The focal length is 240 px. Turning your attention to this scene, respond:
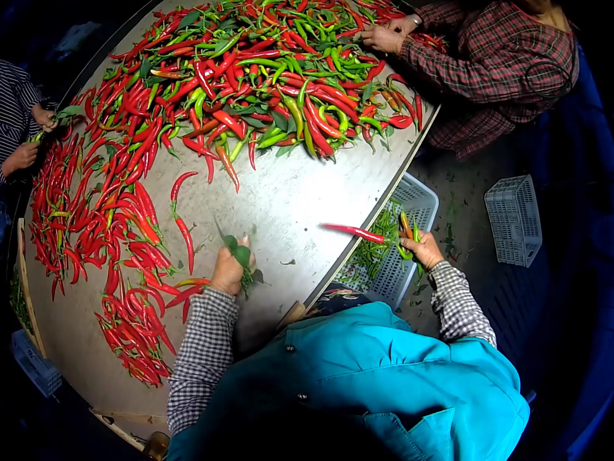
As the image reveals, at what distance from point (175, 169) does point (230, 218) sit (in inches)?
8.02

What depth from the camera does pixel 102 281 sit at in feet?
1.650

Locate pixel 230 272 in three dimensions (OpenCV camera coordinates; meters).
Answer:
(-0.134, 0.074, 0.397)

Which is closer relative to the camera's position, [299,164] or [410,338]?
[410,338]

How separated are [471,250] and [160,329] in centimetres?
186.7

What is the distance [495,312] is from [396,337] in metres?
2.215

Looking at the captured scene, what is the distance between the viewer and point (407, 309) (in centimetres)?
134.9

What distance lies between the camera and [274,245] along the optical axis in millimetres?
557

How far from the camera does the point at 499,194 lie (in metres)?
1.271

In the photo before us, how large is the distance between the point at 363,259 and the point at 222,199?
924mm

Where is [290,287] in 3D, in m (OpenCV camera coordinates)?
(-0.039, 0.137, 0.559)

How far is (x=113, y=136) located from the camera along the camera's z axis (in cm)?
50.8

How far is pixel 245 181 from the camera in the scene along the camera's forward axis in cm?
54.7

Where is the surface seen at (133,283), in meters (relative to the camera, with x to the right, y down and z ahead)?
(-0.483, 0.148, 0.519)

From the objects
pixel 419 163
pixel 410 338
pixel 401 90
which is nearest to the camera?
pixel 410 338

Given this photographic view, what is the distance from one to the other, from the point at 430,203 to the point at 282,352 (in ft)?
3.497

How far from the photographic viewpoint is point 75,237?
1.647 feet

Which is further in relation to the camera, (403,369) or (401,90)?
(401,90)

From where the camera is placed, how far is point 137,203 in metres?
0.505

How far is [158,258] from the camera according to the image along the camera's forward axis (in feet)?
1.683

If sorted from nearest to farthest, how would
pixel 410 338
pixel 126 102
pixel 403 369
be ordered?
pixel 403 369, pixel 410 338, pixel 126 102

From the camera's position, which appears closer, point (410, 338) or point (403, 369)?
point (403, 369)

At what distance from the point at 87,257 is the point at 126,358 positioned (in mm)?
341
